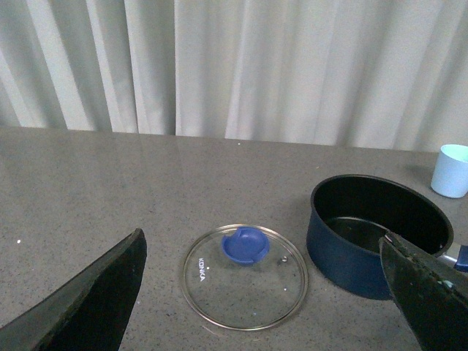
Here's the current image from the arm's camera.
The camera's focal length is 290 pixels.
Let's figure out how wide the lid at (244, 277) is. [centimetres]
Around 16.4cm, I'd say.
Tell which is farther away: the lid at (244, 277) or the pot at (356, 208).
The pot, by depth.
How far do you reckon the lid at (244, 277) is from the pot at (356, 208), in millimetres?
Looks like 220mm.
